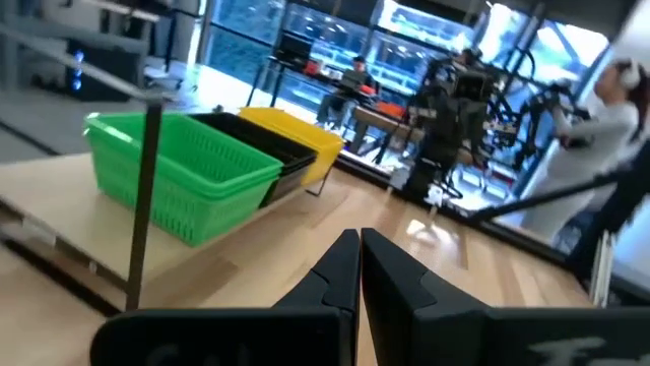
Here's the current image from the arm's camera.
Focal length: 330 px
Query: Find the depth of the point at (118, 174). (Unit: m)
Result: Approx. 0.293 m.
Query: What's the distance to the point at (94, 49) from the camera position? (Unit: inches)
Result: Approx. 114.0 in.
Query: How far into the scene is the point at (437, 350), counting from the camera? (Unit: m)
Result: Approx. 0.049 m.
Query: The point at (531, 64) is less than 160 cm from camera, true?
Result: No.
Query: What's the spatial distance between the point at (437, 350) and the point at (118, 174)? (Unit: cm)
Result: Approx. 32.0 cm.
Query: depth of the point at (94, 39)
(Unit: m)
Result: Approx. 3.004 m.
